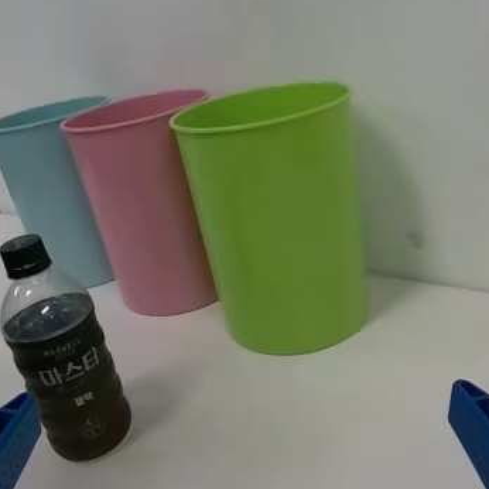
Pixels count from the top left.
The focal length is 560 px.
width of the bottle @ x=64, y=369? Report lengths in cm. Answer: 6.6 cm
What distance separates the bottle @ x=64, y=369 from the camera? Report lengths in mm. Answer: 404 mm
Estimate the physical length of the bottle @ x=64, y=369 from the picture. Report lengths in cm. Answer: 18.6 cm
